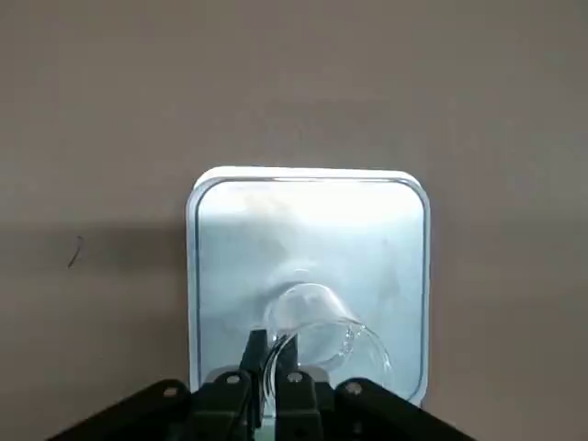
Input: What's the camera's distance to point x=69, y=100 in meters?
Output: about 0.218 meters
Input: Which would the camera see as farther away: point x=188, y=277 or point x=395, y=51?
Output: point x=395, y=51
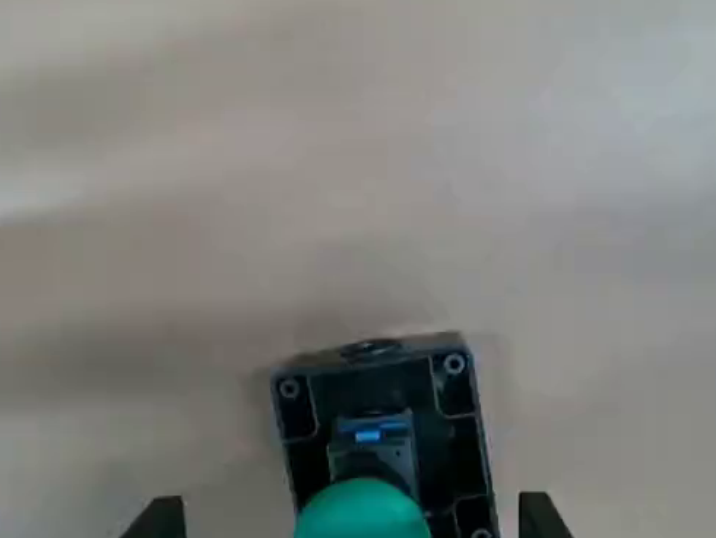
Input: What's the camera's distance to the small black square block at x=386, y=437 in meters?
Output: about 0.189 meters
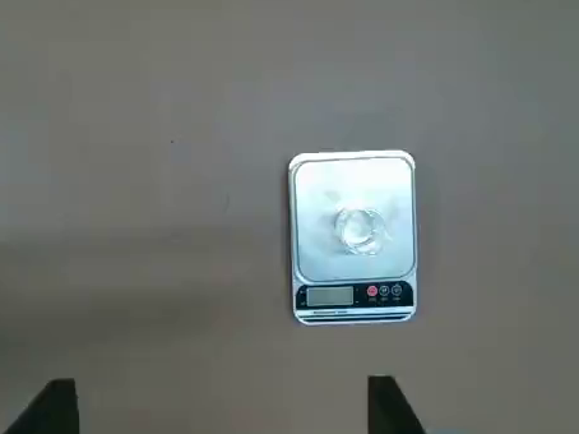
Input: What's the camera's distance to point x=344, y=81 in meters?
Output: about 0.592 meters
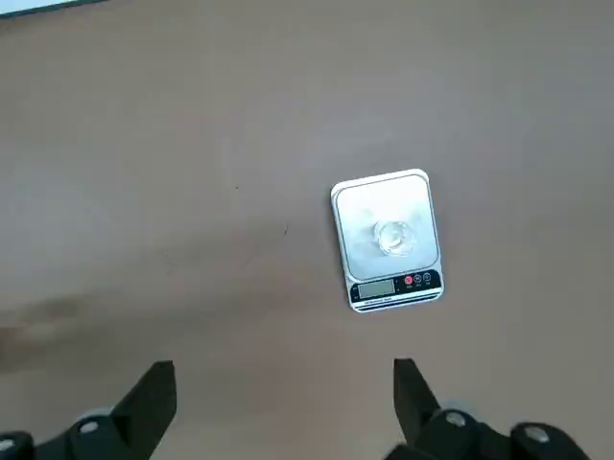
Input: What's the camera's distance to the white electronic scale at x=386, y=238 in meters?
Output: about 0.551 meters
